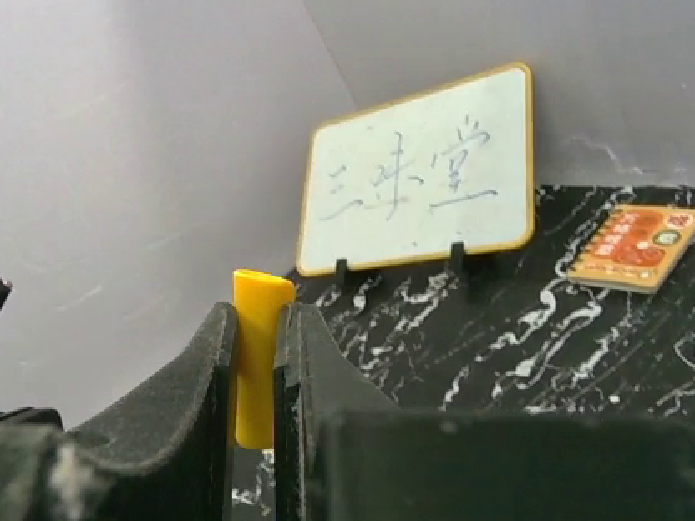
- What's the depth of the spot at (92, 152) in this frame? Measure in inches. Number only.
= 29.6
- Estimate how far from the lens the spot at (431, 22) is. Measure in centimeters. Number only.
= 76.3
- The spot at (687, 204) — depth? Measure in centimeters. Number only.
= 61.6
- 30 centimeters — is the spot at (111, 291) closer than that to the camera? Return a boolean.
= False
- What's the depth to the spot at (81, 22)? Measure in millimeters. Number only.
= 727
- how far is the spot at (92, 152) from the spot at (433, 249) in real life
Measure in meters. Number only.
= 0.410
